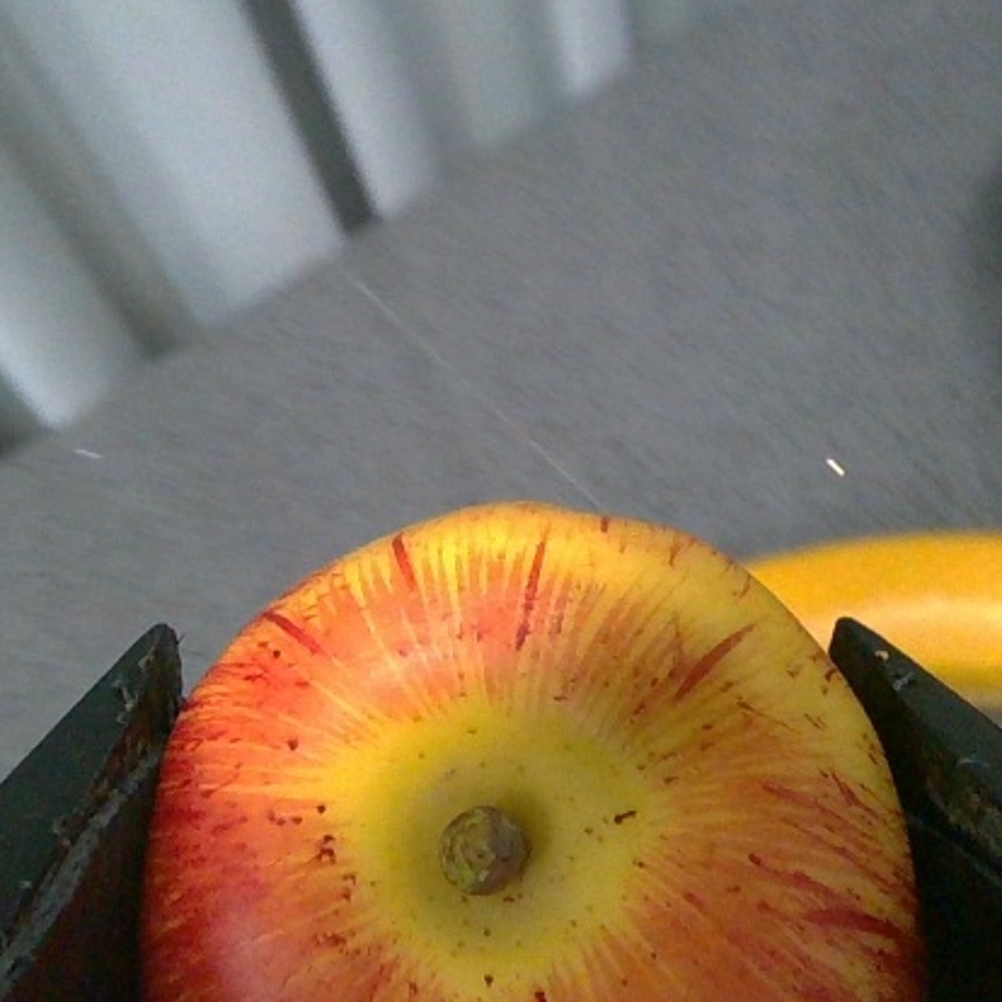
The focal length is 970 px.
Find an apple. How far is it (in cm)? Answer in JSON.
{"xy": [531, 753], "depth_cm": 7.7}
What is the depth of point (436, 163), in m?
0.483
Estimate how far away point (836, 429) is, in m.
0.305
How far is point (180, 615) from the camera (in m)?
0.338
